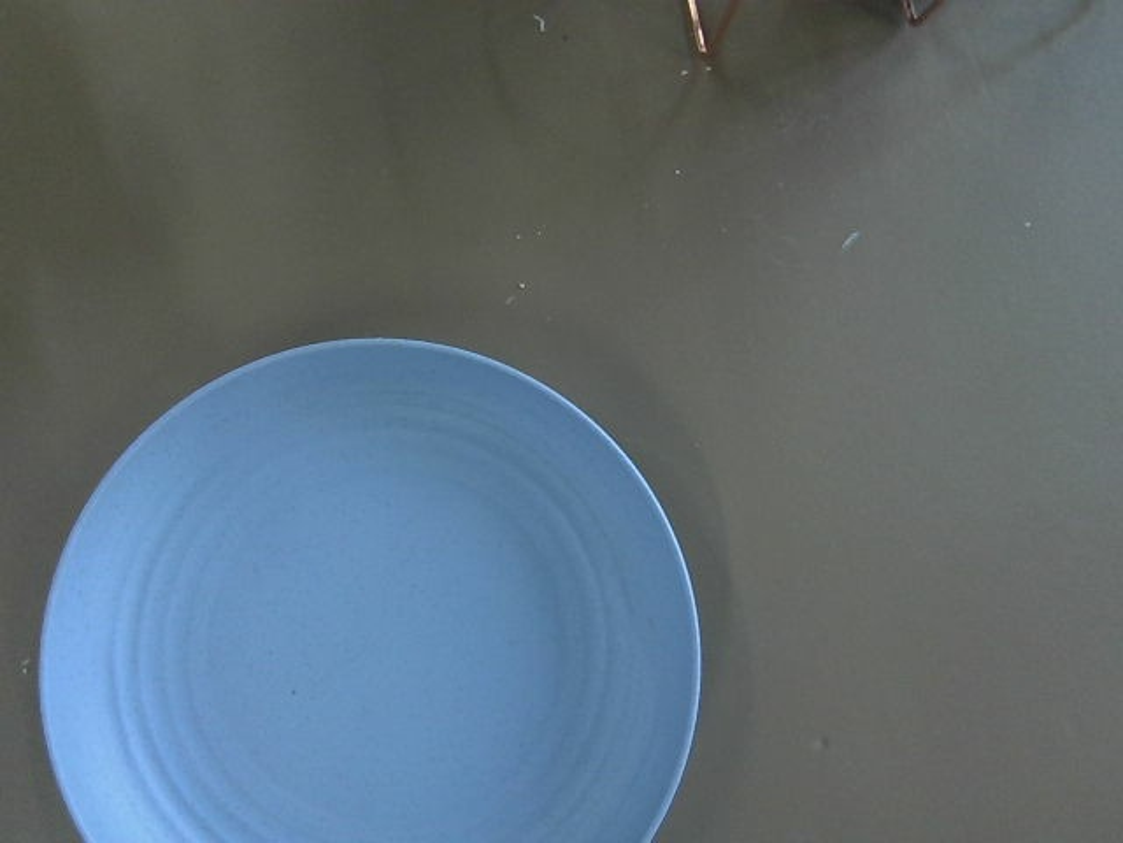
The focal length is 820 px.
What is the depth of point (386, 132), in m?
0.32
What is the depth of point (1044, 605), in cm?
32.5
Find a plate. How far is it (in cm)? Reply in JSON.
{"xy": [372, 598], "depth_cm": 30.9}
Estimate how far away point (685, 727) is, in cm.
29.2
